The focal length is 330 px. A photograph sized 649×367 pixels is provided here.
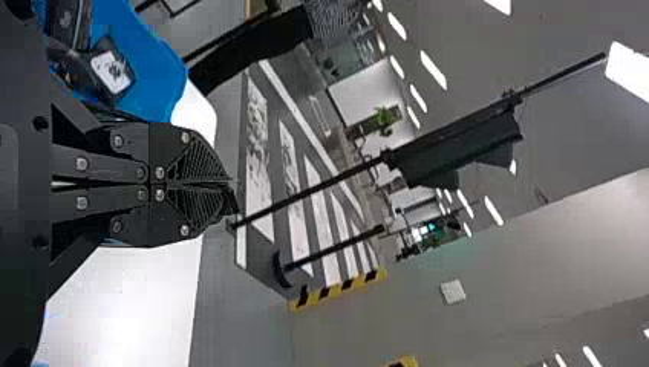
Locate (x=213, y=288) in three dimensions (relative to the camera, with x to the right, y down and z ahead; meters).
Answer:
(-0.619, 0.569, 1.774)

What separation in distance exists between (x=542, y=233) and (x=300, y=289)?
1841 mm

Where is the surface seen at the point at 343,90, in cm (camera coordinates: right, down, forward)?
(34.8, -218.5, 793.9)

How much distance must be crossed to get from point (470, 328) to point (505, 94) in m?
1.345

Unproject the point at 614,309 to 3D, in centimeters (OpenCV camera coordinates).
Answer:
(149.7, 67.0, 173.0)

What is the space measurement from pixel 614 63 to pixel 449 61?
10.002 feet

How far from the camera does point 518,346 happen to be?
1.876 metres

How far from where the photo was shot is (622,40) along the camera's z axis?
2083mm

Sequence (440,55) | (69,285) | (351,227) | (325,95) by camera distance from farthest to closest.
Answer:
(325,95) > (351,227) > (440,55) > (69,285)

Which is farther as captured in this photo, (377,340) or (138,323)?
(377,340)

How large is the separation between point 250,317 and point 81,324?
5.693 feet

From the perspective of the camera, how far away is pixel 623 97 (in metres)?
2.211

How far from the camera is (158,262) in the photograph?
512 millimetres

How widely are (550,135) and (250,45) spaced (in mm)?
3048

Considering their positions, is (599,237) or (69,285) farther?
(599,237)

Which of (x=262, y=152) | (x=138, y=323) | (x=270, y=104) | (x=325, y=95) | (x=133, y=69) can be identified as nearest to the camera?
(x=138, y=323)

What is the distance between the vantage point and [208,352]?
1546 mm

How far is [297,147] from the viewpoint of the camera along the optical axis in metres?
4.905

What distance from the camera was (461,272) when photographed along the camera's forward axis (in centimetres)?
209.2

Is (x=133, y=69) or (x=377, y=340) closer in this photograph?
(x=133, y=69)

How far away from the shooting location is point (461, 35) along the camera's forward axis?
163.56 inches

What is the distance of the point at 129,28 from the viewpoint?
623mm

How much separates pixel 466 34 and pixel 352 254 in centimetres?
342.3
